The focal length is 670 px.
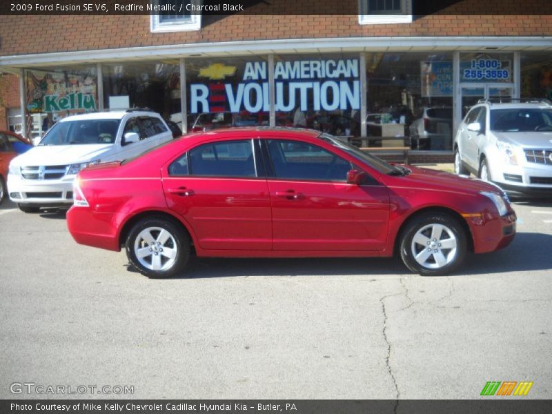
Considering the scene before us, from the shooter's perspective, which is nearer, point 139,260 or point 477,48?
point 139,260

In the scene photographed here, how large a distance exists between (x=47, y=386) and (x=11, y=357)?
0.72m

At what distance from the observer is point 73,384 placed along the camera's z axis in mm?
4703

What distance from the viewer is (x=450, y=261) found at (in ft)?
23.7

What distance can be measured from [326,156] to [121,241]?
8.16 ft

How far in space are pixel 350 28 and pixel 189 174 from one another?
10.7 m

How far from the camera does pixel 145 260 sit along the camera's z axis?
7.38m

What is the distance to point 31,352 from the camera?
5.34 metres

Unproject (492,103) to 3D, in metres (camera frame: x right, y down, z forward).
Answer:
(4.35, -2.09, 13.45)

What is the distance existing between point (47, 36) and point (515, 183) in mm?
13271

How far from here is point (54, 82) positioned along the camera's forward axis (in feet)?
63.6

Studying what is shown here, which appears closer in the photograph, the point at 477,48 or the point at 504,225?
the point at 504,225

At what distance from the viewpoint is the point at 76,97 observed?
1930cm

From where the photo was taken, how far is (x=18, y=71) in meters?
19.5

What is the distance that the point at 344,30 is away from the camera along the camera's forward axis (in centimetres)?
1680

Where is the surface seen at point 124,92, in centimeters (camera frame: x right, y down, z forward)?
(-430, -324, 1898)

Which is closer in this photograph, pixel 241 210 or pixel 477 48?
pixel 241 210

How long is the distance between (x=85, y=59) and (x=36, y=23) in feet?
7.44

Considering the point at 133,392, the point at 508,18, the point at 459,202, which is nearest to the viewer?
the point at 133,392

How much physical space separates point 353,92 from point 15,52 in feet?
30.2

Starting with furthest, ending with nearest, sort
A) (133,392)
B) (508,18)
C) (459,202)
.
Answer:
1. (508,18)
2. (459,202)
3. (133,392)

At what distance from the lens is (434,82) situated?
1783 cm

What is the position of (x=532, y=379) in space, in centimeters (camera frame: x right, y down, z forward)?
(177, 119, 462)
